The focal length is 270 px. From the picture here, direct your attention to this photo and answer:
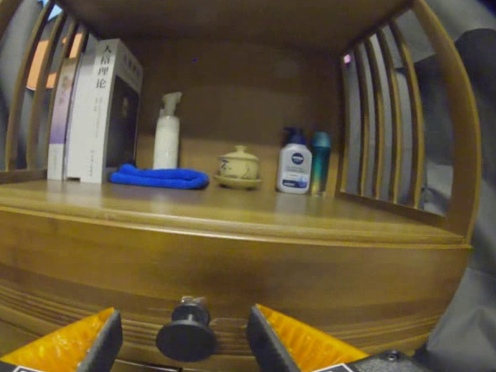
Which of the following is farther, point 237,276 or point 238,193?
point 238,193

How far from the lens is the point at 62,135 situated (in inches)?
12.93

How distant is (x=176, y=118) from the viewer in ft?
1.550

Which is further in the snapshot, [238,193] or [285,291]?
[238,193]

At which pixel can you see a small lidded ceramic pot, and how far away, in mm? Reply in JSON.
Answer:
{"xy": [238, 165], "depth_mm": 447}

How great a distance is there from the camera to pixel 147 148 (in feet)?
1.651

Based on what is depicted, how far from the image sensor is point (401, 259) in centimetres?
18.5

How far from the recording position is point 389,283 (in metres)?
0.185

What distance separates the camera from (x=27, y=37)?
628 millimetres

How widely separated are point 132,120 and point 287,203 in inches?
13.29

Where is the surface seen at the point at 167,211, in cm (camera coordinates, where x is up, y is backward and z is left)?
(-2.1, -18.9, 5.9)

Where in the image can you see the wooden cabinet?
(464, 156)

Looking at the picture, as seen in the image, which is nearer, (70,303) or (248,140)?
(70,303)

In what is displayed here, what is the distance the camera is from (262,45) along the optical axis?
515mm

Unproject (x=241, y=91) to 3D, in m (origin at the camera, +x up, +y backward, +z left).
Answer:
(0.222, -0.519, 0.004)

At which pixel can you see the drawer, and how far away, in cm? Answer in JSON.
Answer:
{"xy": [210, 277], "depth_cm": 16.7}

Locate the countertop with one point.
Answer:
(227, 212)

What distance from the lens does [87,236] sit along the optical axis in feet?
0.512

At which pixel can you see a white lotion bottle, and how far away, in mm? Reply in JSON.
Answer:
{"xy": [294, 165], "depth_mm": 507}

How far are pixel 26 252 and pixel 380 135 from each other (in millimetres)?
490

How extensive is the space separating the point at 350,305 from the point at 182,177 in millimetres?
290

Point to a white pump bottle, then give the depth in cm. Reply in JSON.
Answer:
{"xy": [166, 134], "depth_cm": 46.2}

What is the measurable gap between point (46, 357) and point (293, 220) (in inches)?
7.59
